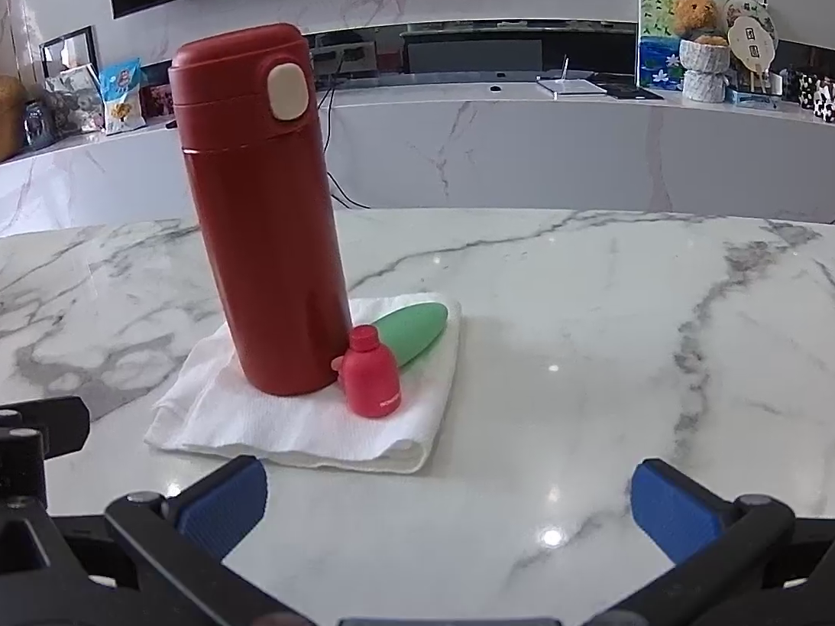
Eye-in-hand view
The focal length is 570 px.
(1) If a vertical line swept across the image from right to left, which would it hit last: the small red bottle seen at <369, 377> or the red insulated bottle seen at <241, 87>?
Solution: the red insulated bottle
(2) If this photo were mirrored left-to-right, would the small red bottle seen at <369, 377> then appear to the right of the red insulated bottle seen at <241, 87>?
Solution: no
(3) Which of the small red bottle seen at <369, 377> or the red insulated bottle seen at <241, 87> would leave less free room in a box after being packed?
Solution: the red insulated bottle
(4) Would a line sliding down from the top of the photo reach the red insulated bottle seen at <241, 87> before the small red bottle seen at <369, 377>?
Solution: yes
